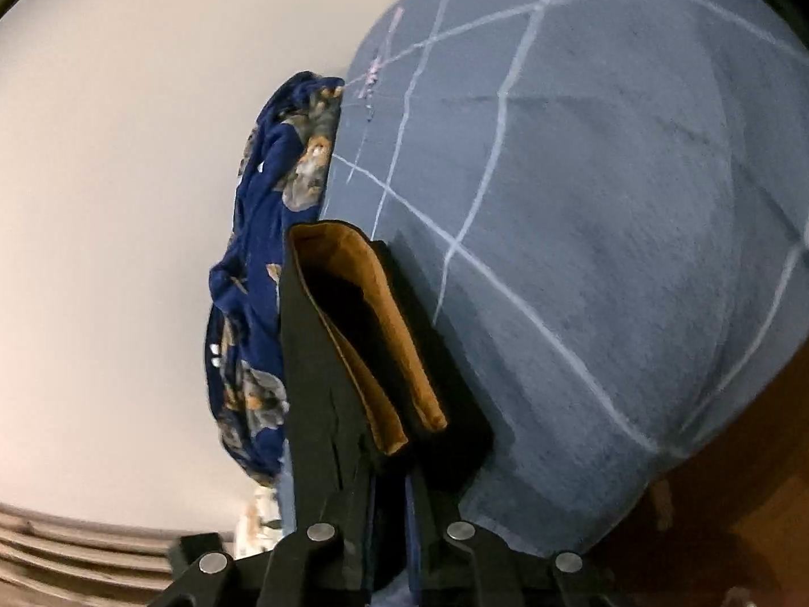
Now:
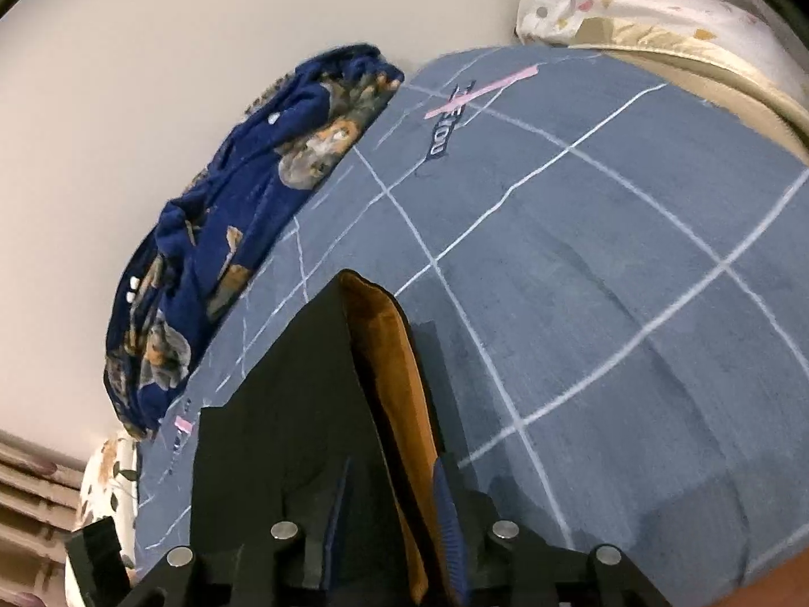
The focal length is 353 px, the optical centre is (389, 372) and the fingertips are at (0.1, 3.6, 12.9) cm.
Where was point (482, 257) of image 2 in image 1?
[412, 157]
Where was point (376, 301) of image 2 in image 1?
[335, 231]
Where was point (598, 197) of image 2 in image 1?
[457, 47]
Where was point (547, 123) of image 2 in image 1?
[417, 36]
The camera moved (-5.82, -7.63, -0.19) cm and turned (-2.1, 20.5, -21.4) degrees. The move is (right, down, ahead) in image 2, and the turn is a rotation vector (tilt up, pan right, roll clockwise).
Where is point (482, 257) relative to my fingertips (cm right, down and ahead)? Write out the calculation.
Match in image 1: (412, 157)
Lens distortion: too large to triangulate
Estimated depth ~ 19.3 cm
Right of the camera ~ 5.4 cm
Down from the camera ~ -6.7 cm
From the fingertips = (right, down, depth) - fingertips = (5.4, -6.7, 19.3) - (0.1, 3.6, 12.9) = (5.3, -10.3, 6.4) cm
Between the fingers? no
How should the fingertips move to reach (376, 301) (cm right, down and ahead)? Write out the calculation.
Match in image 1: (335, 231)
Lens distortion: too large to triangulate
Estimated depth ~ 18.6 cm
Right of the camera = (x - centre x) * depth / focal length = (376 - 389) * 18.6 / 353 = -0.7 cm
Down from the camera = (y - centre y) * depth / focal length = (301 - 372) * 18.6 / 353 = -3.7 cm
From the fingertips = (right, down, depth) - fingertips = (-0.7, -3.7, 18.6) - (0.1, 3.6, 12.9) = (-0.8, -7.3, 5.7) cm
Between the fingers? no
